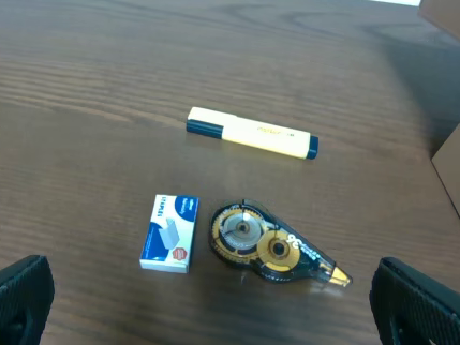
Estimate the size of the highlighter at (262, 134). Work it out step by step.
Real size ≈ 11.7 cm
Edge pixels: (187, 117), (318, 148)
Size in pixels = √((318 − 187)² + (148 − 117)²) = 135 px
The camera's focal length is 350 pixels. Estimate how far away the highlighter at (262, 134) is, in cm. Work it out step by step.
Distance = focal length × real size ÷ size in pixels = 350 × 11.7 ÷ 135 = 30.3 cm
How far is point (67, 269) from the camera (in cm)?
22.4
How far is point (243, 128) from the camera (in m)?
0.308
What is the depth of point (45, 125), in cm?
31.1
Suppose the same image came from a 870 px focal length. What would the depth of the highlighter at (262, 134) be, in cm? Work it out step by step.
Distance = focal length × real size ÷ size in pixels = 870 × 11.7 ÷ 135 = 75.4 cm
